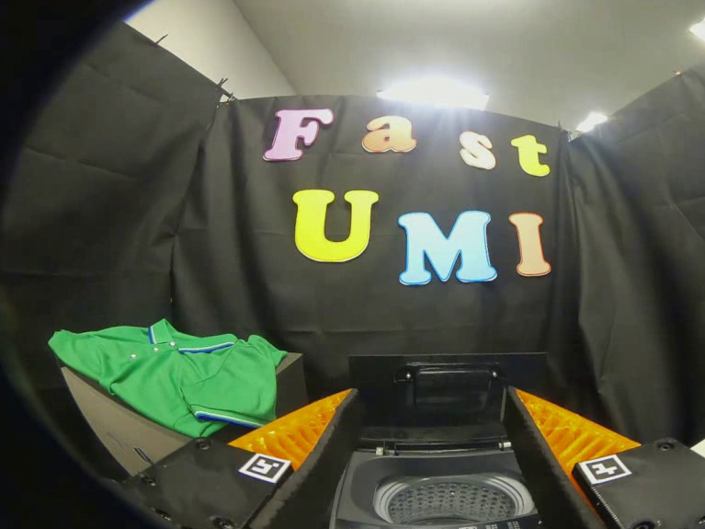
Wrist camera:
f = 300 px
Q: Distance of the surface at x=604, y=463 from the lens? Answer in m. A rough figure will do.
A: 0.04
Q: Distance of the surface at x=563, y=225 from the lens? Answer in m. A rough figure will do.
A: 1.04
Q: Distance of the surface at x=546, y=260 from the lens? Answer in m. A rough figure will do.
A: 1.03
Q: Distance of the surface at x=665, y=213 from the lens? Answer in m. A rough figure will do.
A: 0.58
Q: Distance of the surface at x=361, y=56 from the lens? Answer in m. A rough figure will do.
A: 2.10
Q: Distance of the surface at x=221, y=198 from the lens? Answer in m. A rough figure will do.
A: 1.12
